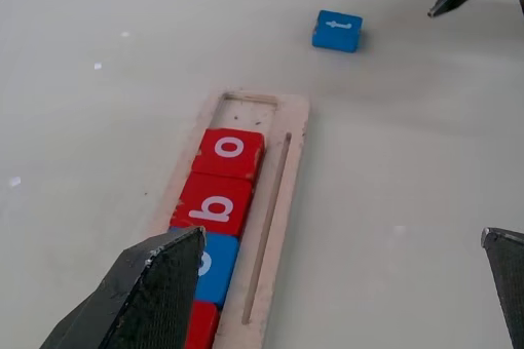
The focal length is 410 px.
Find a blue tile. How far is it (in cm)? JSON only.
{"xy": [336, 32], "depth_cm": 26.2}
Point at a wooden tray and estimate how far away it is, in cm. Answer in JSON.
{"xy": [279, 116], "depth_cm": 22.4}
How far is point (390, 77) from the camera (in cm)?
25.2
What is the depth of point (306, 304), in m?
0.165
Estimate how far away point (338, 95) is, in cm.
23.9
